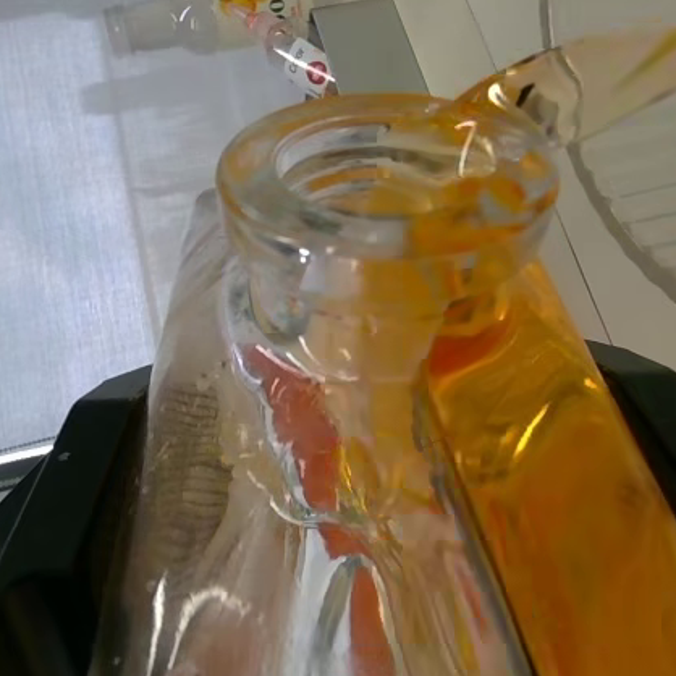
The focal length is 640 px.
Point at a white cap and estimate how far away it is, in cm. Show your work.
Position in the image: (143, 25)
Edge pixels: (108, 32), (175, 21)
Span in the image = sqrt((175 - 108)^2 + (32 - 21)^2) = 68 px
True span: about 5.8 cm
Depth = focal length * true span / span in the image = 640 * 5.8 / 68 = 54.6 cm
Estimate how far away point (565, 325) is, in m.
0.078
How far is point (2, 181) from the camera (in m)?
0.681
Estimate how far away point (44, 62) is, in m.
0.709
